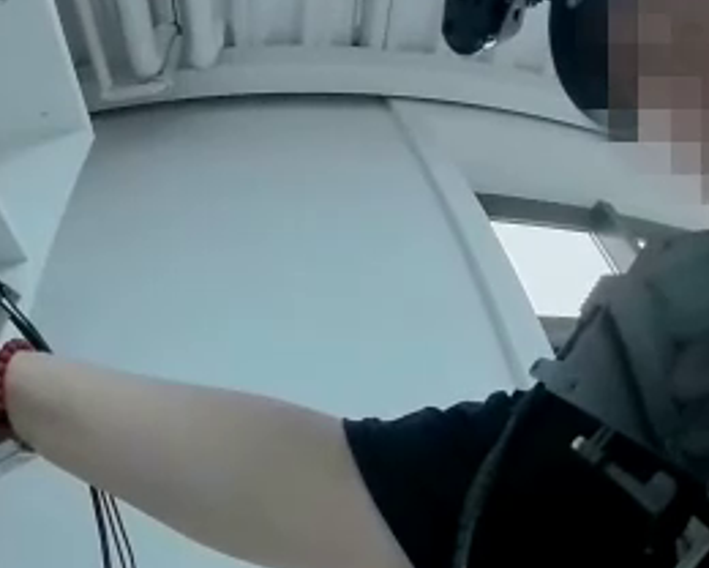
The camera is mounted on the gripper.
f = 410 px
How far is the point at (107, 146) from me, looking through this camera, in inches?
48.2in.
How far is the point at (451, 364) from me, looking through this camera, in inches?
32.4in.
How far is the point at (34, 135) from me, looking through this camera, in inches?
21.5in.
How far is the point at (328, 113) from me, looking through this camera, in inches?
59.0in.
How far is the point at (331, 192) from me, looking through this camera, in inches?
45.5in.
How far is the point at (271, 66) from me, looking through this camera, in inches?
54.8in.
